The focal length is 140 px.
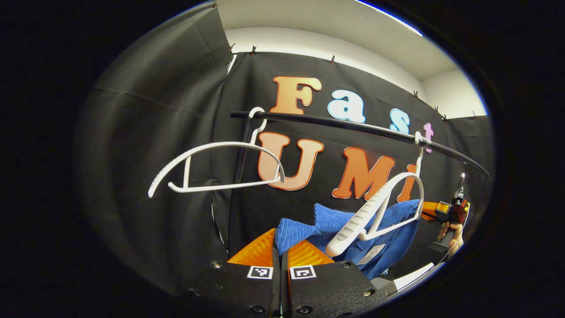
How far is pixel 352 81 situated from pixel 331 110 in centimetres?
31.0

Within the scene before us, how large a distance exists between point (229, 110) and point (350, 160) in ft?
2.342

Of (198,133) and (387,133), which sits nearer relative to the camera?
(387,133)

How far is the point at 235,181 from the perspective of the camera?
0.941 ft

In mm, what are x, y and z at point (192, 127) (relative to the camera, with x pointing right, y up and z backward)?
(-413, 170, -539)

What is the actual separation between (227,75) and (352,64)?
0.869 meters

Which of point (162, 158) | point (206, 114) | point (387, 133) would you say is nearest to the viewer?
point (387, 133)

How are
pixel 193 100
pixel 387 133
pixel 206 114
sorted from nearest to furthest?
pixel 387 133
pixel 193 100
pixel 206 114

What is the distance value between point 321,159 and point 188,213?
0.750 m

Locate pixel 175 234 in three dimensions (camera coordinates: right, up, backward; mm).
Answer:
(-524, -414, -450)

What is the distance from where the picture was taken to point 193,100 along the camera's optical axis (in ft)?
1.654

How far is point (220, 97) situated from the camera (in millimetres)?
695

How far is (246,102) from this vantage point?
2.344 ft

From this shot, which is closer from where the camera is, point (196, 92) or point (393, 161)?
point (196, 92)

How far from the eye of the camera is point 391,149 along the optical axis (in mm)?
639

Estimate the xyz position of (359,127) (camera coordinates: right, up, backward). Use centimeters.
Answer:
(13.5, 6.5, -21.5)

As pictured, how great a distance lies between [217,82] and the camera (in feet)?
2.068

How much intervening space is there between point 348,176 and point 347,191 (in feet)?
0.297

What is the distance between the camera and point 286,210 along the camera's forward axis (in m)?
0.713

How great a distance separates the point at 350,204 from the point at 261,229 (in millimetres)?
539

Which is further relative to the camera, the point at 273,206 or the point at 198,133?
the point at 273,206

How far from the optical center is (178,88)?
1.275 feet

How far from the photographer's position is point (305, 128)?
67.4 centimetres
